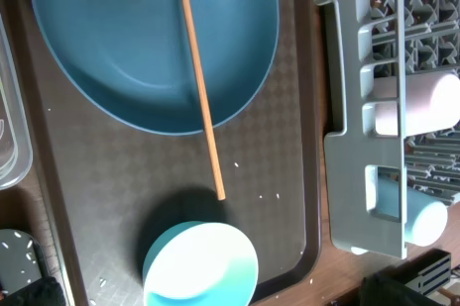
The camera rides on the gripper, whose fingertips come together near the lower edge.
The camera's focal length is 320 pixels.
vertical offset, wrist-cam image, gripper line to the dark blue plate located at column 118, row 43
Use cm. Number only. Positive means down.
-5.6
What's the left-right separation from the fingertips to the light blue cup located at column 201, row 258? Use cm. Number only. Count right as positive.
-0.8
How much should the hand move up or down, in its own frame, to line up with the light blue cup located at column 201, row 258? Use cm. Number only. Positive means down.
15.8
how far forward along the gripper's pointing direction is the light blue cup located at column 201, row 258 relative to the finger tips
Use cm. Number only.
20.3
